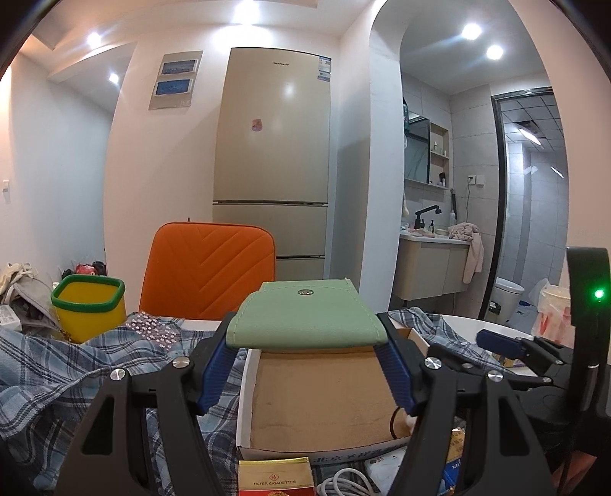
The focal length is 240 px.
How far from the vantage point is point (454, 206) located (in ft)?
6.041

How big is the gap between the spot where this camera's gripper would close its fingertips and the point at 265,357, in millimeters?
211

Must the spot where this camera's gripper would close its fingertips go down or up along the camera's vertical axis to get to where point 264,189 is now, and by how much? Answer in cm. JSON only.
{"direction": "up", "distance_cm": 31.4}

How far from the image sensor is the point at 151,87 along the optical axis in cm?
106.9

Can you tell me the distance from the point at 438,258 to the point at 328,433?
1490 millimetres

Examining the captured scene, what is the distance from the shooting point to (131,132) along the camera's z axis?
1.117 m

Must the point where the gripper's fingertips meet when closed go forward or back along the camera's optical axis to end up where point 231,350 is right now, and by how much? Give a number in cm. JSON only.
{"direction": "back", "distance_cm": 3.1}

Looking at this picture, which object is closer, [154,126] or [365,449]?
[365,449]

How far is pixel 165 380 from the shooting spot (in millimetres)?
63

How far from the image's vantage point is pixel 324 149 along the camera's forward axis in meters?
1.004

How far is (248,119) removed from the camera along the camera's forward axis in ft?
2.914

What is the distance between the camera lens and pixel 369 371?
0.284m

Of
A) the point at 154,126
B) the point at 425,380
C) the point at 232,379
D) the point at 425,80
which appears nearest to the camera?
the point at 425,380

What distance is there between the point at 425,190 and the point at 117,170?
2.391 meters

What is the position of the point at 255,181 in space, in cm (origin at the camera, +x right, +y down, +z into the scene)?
(-20.9, -31.6, 95.6)

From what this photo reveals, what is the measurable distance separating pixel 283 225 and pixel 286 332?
0.949m

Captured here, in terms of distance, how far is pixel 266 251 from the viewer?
18.85 inches

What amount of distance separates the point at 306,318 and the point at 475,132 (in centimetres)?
235.4

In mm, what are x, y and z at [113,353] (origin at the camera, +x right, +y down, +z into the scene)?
(-254, 132, 215)

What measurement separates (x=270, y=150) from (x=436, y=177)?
1561mm

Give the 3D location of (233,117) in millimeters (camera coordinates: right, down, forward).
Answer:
(-310, -603, 868)

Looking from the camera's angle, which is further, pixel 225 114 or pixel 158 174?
pixel 158 174

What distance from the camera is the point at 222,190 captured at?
929 millimetres

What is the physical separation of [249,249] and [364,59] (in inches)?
55.81

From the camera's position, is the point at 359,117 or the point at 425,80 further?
the point at 425,80

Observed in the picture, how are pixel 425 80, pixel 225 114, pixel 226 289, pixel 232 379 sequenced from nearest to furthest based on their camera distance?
pixel 232 379, pixel 226 289, pixel 225 114, pixel 425 80

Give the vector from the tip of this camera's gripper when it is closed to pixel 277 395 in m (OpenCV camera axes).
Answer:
(-0.031, 0.129, 0.107)
